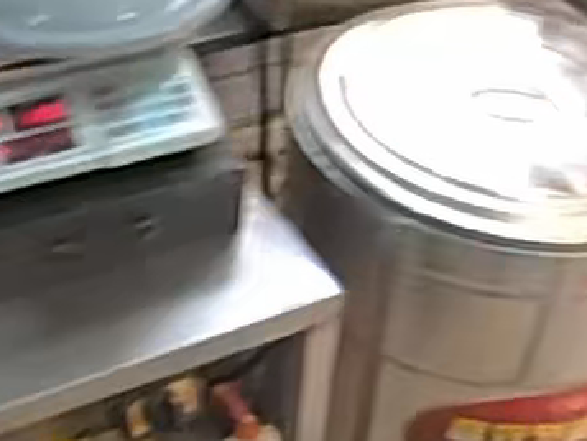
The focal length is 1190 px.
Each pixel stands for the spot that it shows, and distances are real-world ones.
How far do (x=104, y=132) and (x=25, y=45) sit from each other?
0.459 feet

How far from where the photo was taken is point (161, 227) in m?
1.251

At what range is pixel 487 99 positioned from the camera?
4.726ft

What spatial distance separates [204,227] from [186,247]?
33 mm

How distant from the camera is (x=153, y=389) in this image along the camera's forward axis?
124.5 cm

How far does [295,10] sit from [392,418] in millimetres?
567

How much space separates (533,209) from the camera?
4.470 feet

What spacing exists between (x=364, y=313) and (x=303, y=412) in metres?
0.147

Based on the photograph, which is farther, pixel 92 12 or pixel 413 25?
pixel 413 25

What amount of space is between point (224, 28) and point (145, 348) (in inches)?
23.20

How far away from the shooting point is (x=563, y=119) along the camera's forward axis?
142.0cm

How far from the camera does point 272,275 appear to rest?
1.276 m

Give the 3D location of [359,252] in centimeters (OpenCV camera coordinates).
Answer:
(7.6, 3.7, 138.8)

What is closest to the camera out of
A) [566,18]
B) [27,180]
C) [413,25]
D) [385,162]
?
[27,180]

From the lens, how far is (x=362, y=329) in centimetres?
146.9

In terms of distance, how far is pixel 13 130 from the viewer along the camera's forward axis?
1.212m

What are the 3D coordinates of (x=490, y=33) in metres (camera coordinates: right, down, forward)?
(0.255, -0.242, 1.552)

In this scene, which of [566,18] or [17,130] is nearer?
[17,130]

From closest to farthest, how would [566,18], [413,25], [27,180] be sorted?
[27,180], [413,25], [566,18]

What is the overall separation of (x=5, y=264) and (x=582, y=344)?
730mm

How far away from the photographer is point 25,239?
1187 millimetres

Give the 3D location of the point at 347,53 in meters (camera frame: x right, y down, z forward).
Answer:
(0.068, -0.209, 1.491)

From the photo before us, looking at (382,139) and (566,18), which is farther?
(566,18)
